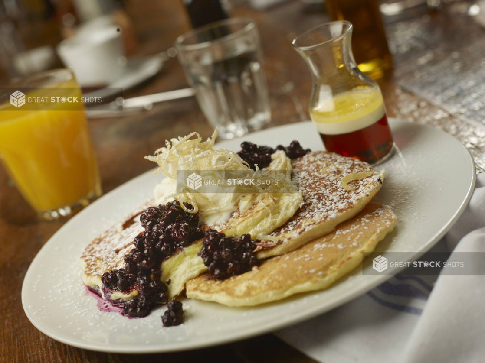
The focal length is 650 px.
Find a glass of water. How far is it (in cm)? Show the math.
Pixel: (227, 75)
Opposite edges: (211, 24), (246, 132)
Span in the image = sqrt((246 - 211)**2 + (132 - 24)**2) = 114 px
True span ~ 10.6 cm
Depth = focal length * true span / span in the image = 650 * 10.6 / 114 = 60.4 cm
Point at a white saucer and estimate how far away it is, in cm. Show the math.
Pixel: (131, 76)
Opposite edges: (83, 96), (164, 56)
Span in the image = sqrt((164 - 83)**2 + (96 - 56)**2) = 90 px
True span ~ 11.0 cm
Depth = focal length * true span / span in the image = 650 * 11.0 / 90 = 79.4 cm
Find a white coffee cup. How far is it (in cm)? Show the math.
Pixel: (94, 54)
Opposite edges: (57, 53), (122, 56)
Span in the image = sqrt((122 - 57)**2 + (56 - 53)**2) = 65 px
True span ~ 7.8 cm
Depth = focal length * true span / span in the image = 650 * 7.8 / 65 = 78.0 cm
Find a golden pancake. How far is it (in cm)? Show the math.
Pixel: (300, 264)
Opposite edges: (188, 297), (395, 223)
Span in the image = sqrt((395 - 188)**2 + (297 - 223)**2) = 220 px
True span ~ 12.5 cm
Depth = focal length * true span / span in the image = 650 * 12.5 / 220 = 36.9 cm
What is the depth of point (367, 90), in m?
0.445
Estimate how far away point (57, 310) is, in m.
0.403
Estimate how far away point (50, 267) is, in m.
0.451
